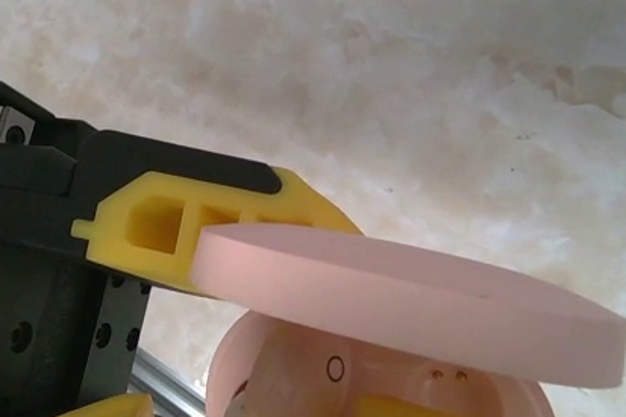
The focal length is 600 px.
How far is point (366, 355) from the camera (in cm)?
10.1
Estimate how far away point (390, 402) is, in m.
0.085
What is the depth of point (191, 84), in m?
0.443
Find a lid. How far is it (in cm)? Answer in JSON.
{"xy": [405, 297], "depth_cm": 6.8}
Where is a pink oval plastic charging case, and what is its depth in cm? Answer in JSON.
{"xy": [358, 316], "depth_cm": 6.9}
